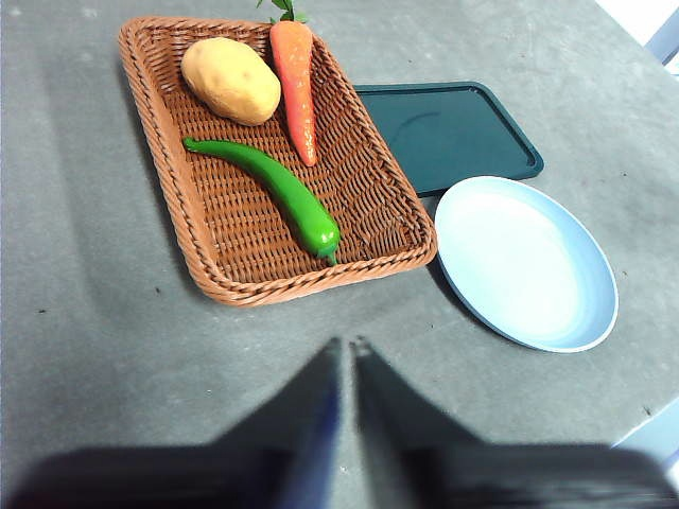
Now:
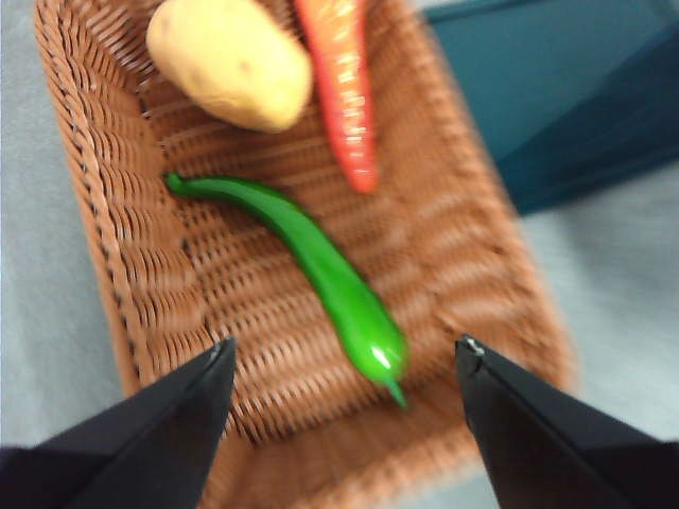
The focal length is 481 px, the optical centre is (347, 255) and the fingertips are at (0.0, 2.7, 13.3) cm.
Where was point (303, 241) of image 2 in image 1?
[276, 173]
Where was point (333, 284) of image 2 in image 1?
[295, 197]
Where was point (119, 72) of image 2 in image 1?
[156, 82]
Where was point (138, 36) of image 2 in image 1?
[169, 65]
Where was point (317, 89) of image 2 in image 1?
[283, 105]
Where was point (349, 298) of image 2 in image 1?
[305, 204]
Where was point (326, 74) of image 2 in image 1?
[290, 92]
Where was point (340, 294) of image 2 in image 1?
[299, 202]
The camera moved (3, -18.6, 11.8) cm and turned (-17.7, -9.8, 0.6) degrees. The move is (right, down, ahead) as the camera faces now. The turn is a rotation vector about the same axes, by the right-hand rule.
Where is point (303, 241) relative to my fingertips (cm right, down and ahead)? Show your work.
In image 1: (276, 173)
Lens distortion: small
With the camera's turn undone = (276, 173) rotated by (17.7, 9.8, -0.6) degrees = (355, 8)
Shift in y = 8 - 241 = -233 px
Pixels from centre = 8 - 255 = -247 px
Depth = (focal length * move down - pixels from centre * move ahead) / shift = (481 * (-18.6) - (-247) * 11.8) / (-233) = (-8946.6 - (-2914.6)) / (-233) = -6032 / (-233) = 25.9 cm
Right of the camera = (x - centre x) * depth / focal length = (303 - 347) * 25.9 / 481 = -2.4 cm
Down from the camera = (y - centre y) * depth / focal length = (241 - 255) * 25.9 / 481 = -0.8 cm
From the fingertips = (right, down, depth) - fingertips = (-2.4, -0.8, 25.9) - (0.0, 2.7, 13.3) = (-2.4, -3.5, 12.6) cm
Between the fingers? no
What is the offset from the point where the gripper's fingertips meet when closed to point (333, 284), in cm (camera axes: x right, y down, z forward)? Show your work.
In image 1: (295, 197)
Lens distortion: small
With the camera's turn undone = (295, 197) rotated by (17.7, 9.8, -0.6) degrees = (376, 35)
Shift in y = 35 - 284 = -249 px
Pixels from centre = 35 - 255 = -220 px
Depth = (focal length * move down - pixels from centre * move ahead) / shift = (481 * (-18.6) - (-220) * 11.8) / (-249) = (-8946.6 - (-2596)) / (-249) = -6350.6 / (-249) = 25.5 cm
Right of the camera = (x - centre x) * depth / focal length = (333 - 347) * 25.5 / 481 = -0.7 cm
Down from the camera = (y - centre y) * depth / focal length = (284 - 255) * 25.5 / 481 = 1.5 cm
From the fingertips = (right, down, depth) - fingertips = (-0.7, 1.5, 25.5) - (0.0, 2.7, 13.3) = (-0.7, -1.2, 12.2) cm
Between the fingers? no
